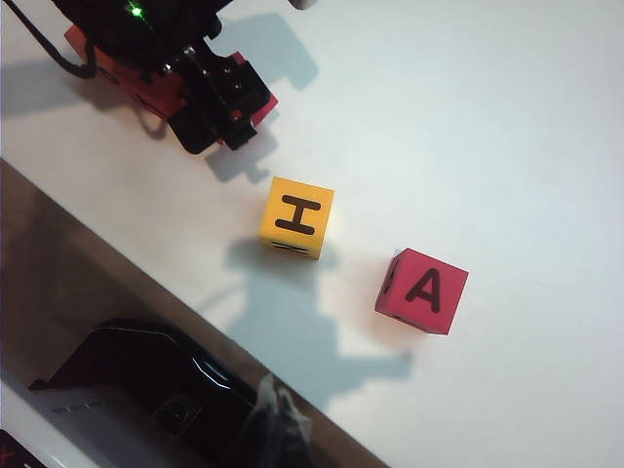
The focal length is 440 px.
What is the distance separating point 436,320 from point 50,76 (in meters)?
0.405

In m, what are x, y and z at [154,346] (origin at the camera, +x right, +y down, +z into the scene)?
(-0.383, 0.268, 1.046)

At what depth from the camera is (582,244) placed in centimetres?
40.0

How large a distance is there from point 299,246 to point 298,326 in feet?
0.256

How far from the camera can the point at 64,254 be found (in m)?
1.157

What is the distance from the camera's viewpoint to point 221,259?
386 mm

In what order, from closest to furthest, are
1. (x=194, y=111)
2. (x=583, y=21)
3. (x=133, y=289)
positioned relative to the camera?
1. (x=194, y=111)
2. (x=583, y=21)
3. (x=133, y=289)

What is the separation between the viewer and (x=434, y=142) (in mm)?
415

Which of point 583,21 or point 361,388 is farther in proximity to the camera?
point 583,21

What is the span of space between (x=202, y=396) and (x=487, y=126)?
890 millimetres

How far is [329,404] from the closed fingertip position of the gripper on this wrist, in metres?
0.290

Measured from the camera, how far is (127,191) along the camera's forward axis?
0.394m

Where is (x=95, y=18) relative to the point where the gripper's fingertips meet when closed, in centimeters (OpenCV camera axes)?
(-9.6, -13.8, 11.4)

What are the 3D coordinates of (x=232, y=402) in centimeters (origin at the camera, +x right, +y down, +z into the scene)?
(-19.9, 39.7, 104.0)

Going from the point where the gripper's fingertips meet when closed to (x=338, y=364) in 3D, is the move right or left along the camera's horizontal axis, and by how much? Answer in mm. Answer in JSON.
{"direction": "right", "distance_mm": 27}

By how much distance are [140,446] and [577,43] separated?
856 millimetres

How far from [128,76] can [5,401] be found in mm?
290

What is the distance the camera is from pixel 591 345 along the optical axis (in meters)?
0.383

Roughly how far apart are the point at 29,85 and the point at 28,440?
1.022ft

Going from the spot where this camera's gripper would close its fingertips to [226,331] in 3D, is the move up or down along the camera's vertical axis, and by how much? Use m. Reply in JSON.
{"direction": "down", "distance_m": 0.046}

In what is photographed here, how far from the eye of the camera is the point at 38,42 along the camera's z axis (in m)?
0.418

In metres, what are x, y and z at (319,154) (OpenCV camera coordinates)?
(0.002, -0.072, 0.408)

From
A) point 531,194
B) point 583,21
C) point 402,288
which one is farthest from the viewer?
point 583,21

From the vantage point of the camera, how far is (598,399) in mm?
374

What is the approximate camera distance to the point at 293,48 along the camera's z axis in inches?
16.83

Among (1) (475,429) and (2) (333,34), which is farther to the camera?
(2) (333,34)

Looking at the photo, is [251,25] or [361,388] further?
[251,25]
